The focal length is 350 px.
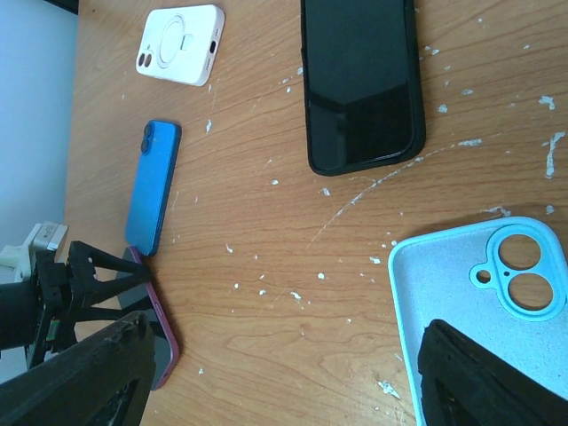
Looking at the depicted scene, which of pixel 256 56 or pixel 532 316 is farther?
pixel 256 56

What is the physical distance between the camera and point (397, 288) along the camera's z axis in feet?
0.601

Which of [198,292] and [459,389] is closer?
[459,389]

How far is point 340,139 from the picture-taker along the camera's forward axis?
0.702 ft

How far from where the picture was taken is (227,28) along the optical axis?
323 millimetres

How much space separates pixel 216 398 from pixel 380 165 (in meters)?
0.233

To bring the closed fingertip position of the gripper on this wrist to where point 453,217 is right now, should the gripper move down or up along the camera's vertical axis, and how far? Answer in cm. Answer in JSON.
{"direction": "up", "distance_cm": 2.9}

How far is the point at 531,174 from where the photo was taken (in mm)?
156

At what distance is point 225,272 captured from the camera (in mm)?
295

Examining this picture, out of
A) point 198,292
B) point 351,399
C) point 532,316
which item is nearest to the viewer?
point 532,316

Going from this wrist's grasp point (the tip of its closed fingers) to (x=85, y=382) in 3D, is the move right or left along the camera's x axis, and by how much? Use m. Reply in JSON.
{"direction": "left", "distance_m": 0.039}

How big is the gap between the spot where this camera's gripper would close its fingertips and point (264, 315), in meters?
0.172

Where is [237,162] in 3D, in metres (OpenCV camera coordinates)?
(-0.039, -0.041, 0.296)

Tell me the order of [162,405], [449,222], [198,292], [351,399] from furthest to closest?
[162,405] > [198,292] > [351,399] > [449,222]

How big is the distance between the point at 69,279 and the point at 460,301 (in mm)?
299

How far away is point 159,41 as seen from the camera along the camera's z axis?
387mm

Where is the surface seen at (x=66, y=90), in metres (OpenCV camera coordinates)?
(-0.439, -0.243, 0.693)

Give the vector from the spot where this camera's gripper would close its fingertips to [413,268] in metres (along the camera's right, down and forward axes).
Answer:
(0.068, -0.002, 0.091)

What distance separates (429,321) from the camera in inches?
7.08

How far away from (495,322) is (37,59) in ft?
2.740

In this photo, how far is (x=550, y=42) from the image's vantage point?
156 mm

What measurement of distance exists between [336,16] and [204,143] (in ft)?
0.548

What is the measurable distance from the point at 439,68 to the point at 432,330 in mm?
155

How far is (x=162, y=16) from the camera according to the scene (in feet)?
1.270

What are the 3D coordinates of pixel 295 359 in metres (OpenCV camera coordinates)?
(0.008, 0.102, 0.238)

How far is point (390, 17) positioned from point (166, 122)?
255 millimetres

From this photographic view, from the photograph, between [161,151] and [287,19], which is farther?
[161,151]
